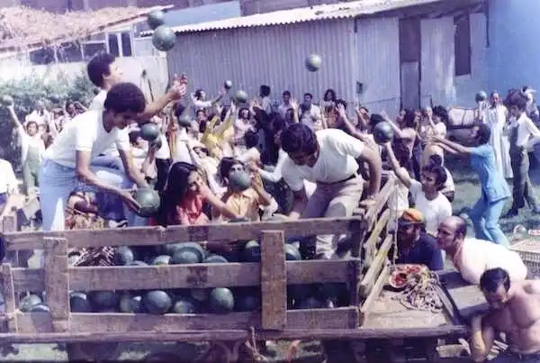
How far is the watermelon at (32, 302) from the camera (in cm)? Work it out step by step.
Endpoints: (19, 302), (42, 302)
Real span ~ 17.8 cm
Span in the image = 42 - 19 = 23 px
Focal length ~ 720 px
Depth = focal length * real span / span in the image = 720 * 17.8 / 23 = 557.2 cm
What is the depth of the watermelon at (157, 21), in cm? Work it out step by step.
Endpoints: (155, 10), (155, 29)
Real span ~ 22.2 cm
Span in the image = 29 - 10 = 19 px
Depth = focal length * real span / span in the image = 720 * 22.2 / 19 = 841.3 cm
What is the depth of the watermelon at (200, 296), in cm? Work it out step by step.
Endpoints: (190, 294), (208, 294)
Real span ~ 13.3 cm
Span in the image = 208 - 190 = 18 px
Depth = focal length * real span / span in the image = 720 * 13.3 / 18 = 532.0 cm
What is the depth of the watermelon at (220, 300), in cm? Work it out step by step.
Endpoints: (209, 300), (234, 300)
Real span ~ 18.4 cm
Span in the image = 234 - 209 = 25 px
Depth = focal length * real span / span in the image = 720 * 18.4 / 25 = 529.9 cm
